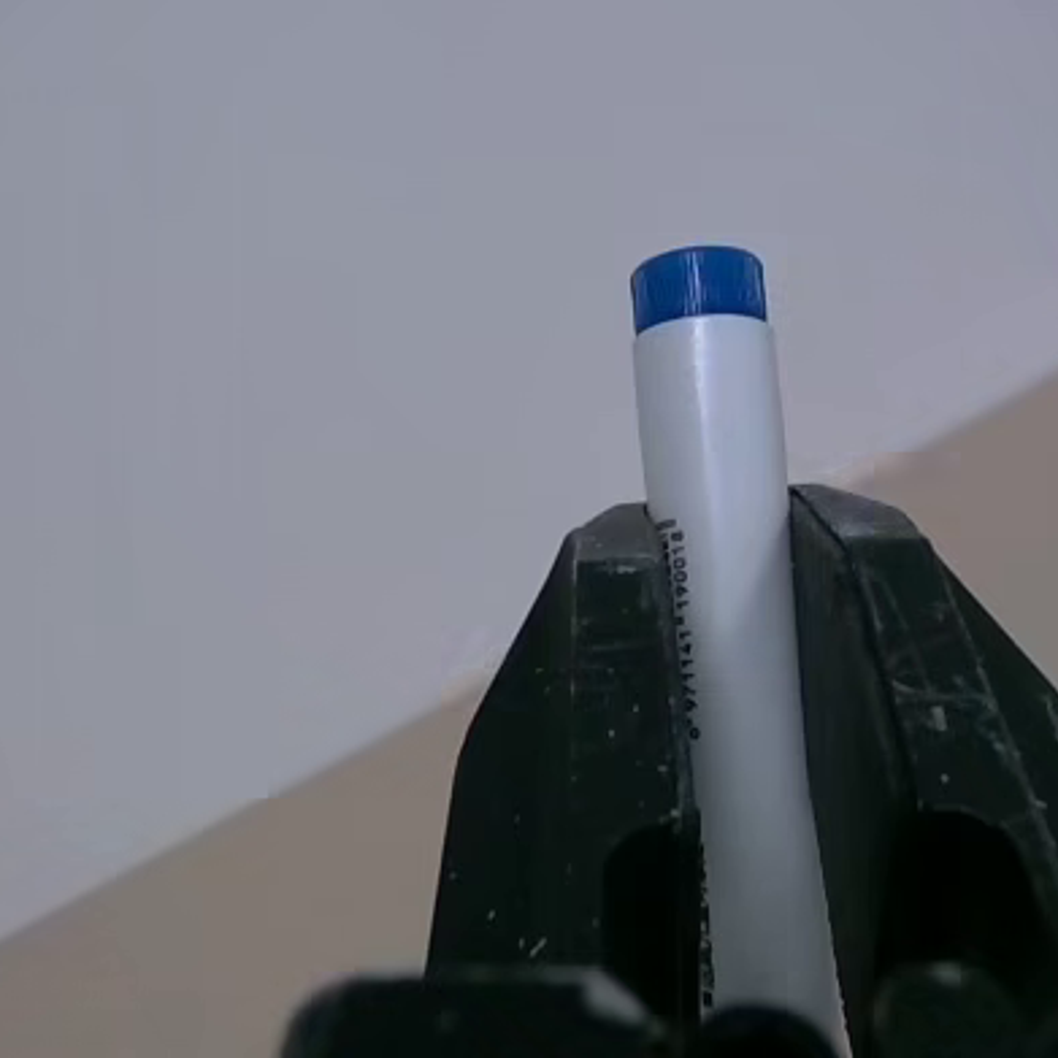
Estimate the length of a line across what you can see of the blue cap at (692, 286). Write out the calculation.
Physical size ≈ 1.2 cm
Opposite edges: (634, 292), (761, 280)
Size in the image = √((761 - 634)² + (292 - 280)²) = 128 px
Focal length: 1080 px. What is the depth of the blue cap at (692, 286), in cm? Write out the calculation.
Depth = focal length × physical size / size in the image = 1080 × 1.2 / 128 = 10.1 cm
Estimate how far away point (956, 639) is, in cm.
7.0
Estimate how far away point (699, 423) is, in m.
0.096
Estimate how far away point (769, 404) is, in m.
0.099
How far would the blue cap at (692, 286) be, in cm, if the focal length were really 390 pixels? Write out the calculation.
Depth = focal length × physical size / size in the image = 390 × 1.2 / 128 = 3.7 cm
